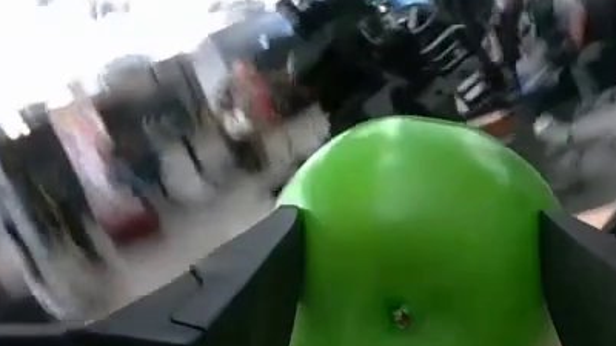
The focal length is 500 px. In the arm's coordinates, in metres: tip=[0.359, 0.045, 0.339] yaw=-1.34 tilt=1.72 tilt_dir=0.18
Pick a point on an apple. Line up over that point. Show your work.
Apple: at (418, 268)
Going straight down, the gripper lands at: (429, 232)
Error right in the image: about -0.003 m
Error up in the image: about -0.019 m
Image right, in the arm's axes = (cos(yaw), sin(yaw)) = (cos(-1.34), sin(-1.34)) = (0.229, -0.973)
Image up, in the arm's axes = (-sin(yaw), cos(yaw)) = (0.973, 0.229)
Move = error right * image right + error up * image up = -0.003 * (0.229, -0.973) + (-0.019) * (0.973, 0.229) = (-0.019, -0.001) m
New position = tip + move = (0.359, 0.045) + (-0.019, -0.001) = (0.340, 0.044) m
Distance to move = sqrt((-0.019)^2 + (-0.001)^2) = 0.019 m
Lined up before the move (within 0.02 m)? 0.019 < 0.02, so yes
